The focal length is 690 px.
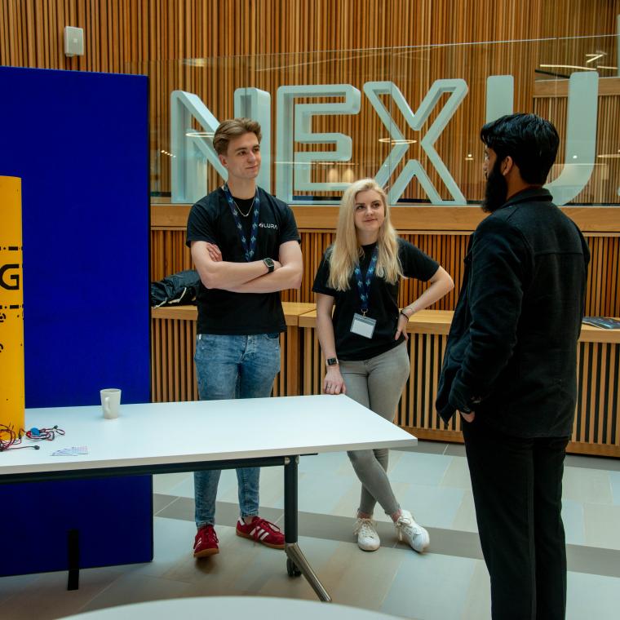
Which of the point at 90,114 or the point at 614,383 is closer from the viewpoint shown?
the point at 90,114

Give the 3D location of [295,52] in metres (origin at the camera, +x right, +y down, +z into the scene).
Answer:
(-0.12, -2.11, 5.64)

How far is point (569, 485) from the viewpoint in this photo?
13.2 feet

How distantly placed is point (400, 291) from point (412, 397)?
0.88 m

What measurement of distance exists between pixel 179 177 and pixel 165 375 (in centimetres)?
163

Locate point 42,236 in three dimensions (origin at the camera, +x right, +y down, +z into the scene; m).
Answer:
(-1.05, -0.29, 2.71)

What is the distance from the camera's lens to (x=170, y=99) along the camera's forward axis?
566cm

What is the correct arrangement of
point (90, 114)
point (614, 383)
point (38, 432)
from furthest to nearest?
point (614, 383) → point (90, 114) → point (38, 432)

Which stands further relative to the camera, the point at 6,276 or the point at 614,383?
the point at 614,383

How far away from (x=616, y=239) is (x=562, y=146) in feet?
2.45

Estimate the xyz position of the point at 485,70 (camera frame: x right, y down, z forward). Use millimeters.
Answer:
(1265, -1723, 4957)

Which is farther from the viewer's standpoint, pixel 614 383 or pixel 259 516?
pixel 614 383

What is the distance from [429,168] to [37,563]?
144 inches

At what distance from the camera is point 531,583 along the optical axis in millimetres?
1963

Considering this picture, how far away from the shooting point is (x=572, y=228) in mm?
1964

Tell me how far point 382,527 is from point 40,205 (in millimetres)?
2153

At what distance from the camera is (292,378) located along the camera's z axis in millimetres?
4949

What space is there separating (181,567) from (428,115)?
3.62 metres

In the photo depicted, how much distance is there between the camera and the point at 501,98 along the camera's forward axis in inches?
193

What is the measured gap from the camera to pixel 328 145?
5.34m

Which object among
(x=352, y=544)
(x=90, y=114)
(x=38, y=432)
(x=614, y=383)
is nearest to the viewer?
(x=38, y=432)

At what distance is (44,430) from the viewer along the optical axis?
234 cm

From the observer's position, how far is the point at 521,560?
1.95 metres
